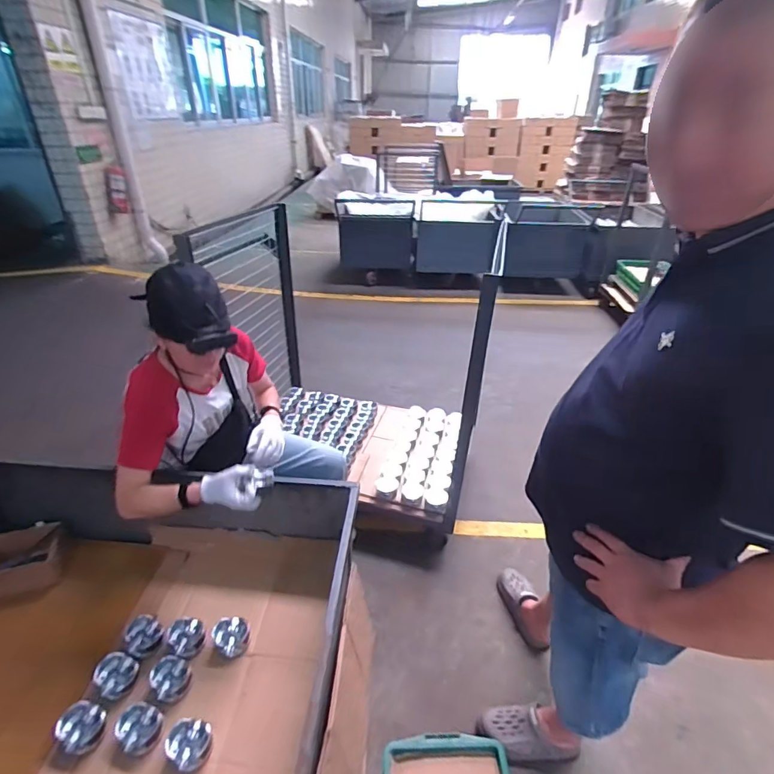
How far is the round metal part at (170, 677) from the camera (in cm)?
103.6
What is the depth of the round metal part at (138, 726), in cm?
94.3
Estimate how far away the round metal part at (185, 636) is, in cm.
111.6
